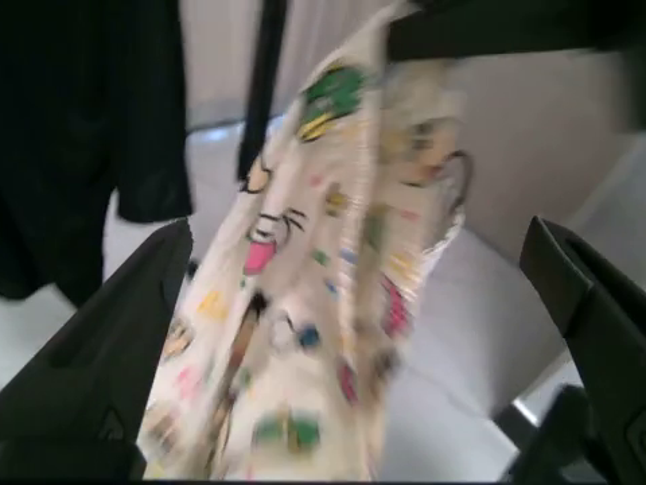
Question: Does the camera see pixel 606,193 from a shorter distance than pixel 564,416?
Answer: No

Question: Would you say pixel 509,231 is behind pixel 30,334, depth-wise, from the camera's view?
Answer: Yes

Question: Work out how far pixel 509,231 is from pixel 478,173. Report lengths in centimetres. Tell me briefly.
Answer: The distance is about 22.1 cm.

